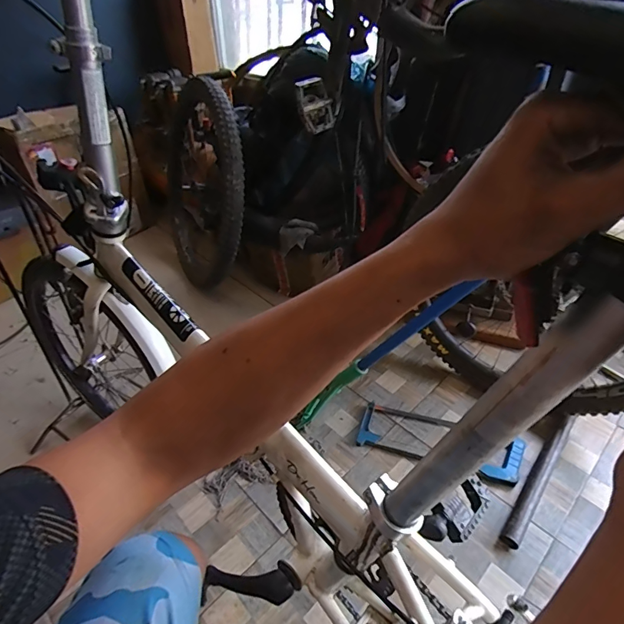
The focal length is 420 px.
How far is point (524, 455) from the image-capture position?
97.7 cm

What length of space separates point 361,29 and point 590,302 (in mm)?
824

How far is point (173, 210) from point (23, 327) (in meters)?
0.70

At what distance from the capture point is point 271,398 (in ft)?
0.87

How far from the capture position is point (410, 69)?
1161 millimetres

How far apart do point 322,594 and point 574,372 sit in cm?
46.1

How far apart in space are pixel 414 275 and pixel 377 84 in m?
1.07

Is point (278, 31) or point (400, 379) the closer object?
point (400, 379)

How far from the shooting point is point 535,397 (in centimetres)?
25.2

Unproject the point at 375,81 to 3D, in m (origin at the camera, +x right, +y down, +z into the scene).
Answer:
(0.173, -0.623, 1.125)

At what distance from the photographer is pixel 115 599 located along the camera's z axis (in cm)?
41.1

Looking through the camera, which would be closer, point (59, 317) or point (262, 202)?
point (59, 317)

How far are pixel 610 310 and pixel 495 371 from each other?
95.6 centimetres

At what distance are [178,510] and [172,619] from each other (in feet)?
1.68

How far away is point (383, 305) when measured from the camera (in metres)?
0.24

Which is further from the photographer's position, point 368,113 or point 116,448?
point 368,113

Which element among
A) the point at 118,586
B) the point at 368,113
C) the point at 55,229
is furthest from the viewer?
the point at 368,113

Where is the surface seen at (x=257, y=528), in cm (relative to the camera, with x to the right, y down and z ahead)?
(-11.3, 44.9, 86.4)

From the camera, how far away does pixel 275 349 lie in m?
0.26

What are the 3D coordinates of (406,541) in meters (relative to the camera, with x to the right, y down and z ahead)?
(0.098, 0.237, 0.431)

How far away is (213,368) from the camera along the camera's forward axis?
0.27 m

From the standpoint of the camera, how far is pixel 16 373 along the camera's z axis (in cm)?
116.6

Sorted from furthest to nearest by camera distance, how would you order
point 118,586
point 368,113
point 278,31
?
point 278,31 > point 368,113 > point 118,586
